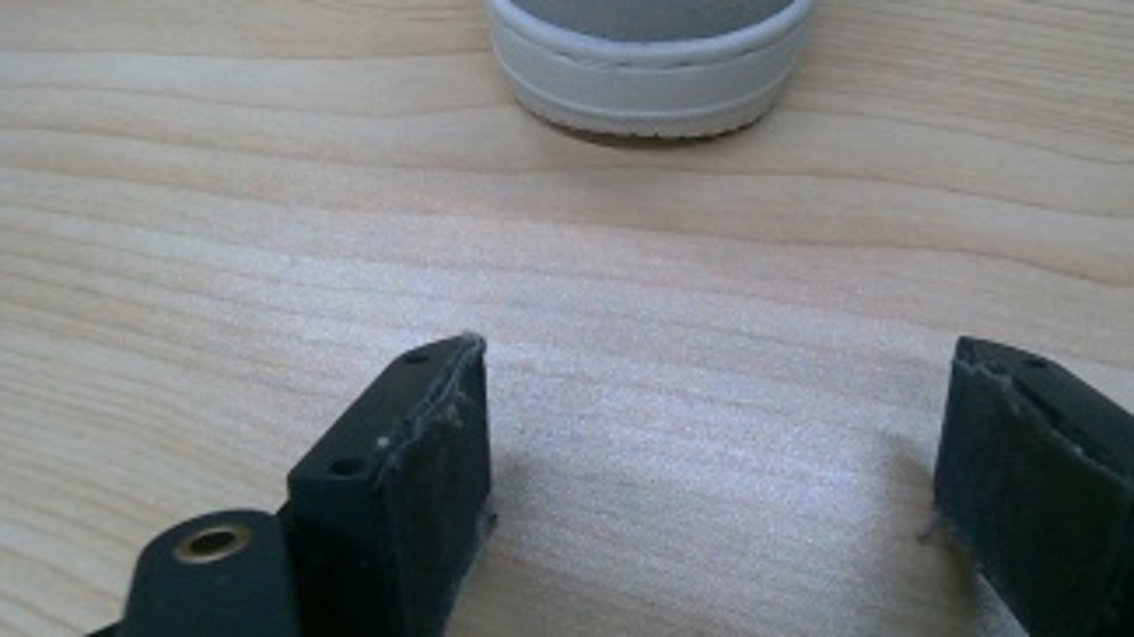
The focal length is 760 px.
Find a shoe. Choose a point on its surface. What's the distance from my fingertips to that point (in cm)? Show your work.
Where the fingertips would meet: pixel (713, 407), depth ≈ 11.2 cm
Shoe: pixel (645, 33), depth ≈ 11.6 cm
Forward = object depth - fingertip depth = 11.6 - 11.2 = 0.4 cm
Right of the fingertips ≈ -1.0 cm
Down from the fingertips ≈ -5.7 cm
Total distance = sqrt(forward^2 + right^2 + down^2) = sqrt(0.4^2 + (-1.0)^2 + (-5.7)^2) = 5.8 cm
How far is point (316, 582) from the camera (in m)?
0.064
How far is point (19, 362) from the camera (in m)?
0.116
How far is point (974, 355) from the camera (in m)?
0.086
